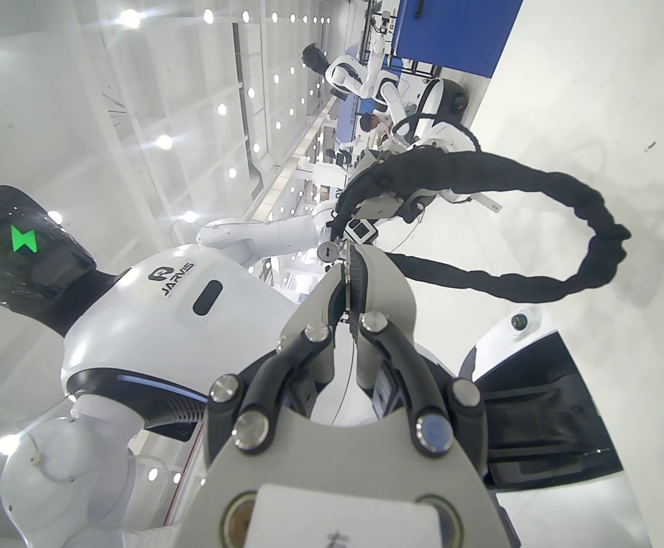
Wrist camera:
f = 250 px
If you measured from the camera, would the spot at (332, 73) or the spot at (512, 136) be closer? spot at (512, 136)
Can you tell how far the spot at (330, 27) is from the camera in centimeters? 532
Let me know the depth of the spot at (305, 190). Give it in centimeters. 639
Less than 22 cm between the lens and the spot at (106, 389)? no
